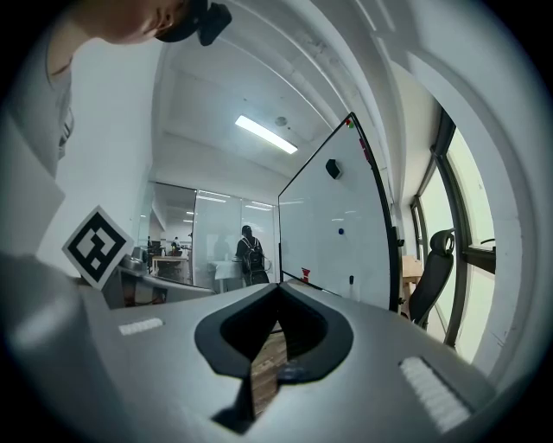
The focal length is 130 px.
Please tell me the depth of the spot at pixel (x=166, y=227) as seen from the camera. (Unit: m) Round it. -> 2.3 m
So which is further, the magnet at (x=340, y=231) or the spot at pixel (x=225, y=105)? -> the spot at pixel (x=225, y=105)
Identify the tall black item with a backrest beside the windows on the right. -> It is an office chair.
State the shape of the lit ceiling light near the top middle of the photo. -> It is a long, narrow rectangle.
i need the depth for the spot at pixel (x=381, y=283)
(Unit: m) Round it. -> 0.4 m
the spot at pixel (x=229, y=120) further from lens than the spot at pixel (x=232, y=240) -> no
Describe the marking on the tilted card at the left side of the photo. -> black-and-white blocky marker pattern
